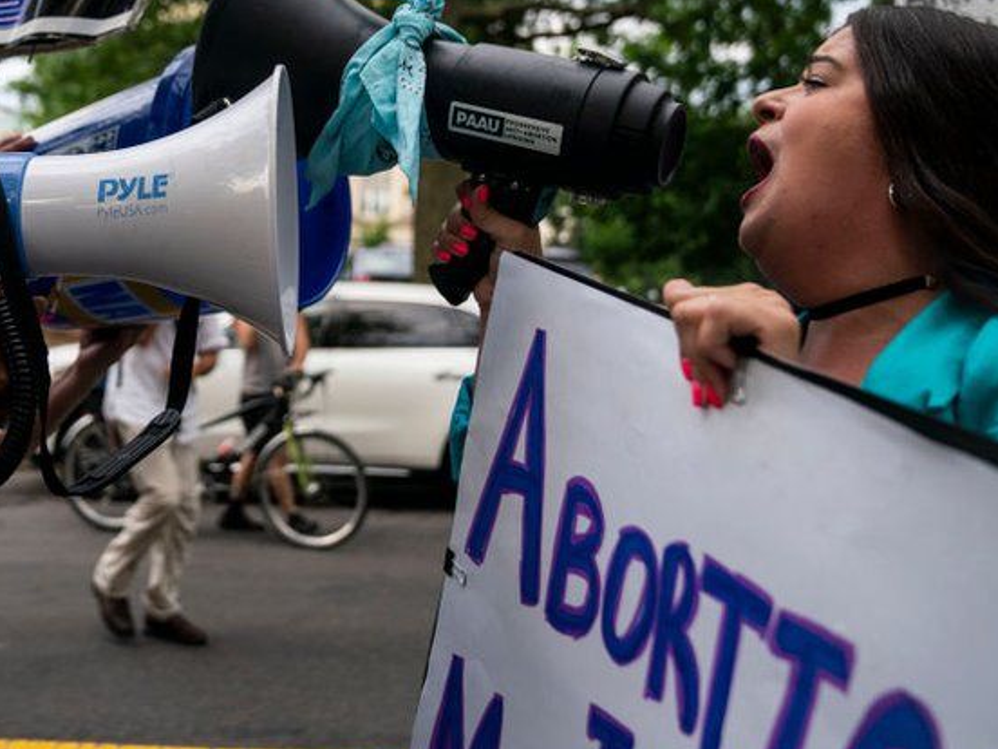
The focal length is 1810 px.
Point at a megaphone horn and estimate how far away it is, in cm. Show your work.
Pixel: (460, 85)
Endpoints: (207, 13), (677, 158)
Span in pixels = √((677 - 207)² + (158 - 13)²) = 492 px
Real span ≈ 38.1 cm
Distance = focal length · real span / span in pixels = 1810 · 38.1 / 492 = 140.2 cm
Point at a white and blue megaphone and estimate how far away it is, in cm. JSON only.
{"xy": [114, 212], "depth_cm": 141.0}
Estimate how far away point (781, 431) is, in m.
1.128
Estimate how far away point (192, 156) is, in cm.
141.0
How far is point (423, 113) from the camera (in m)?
1.423
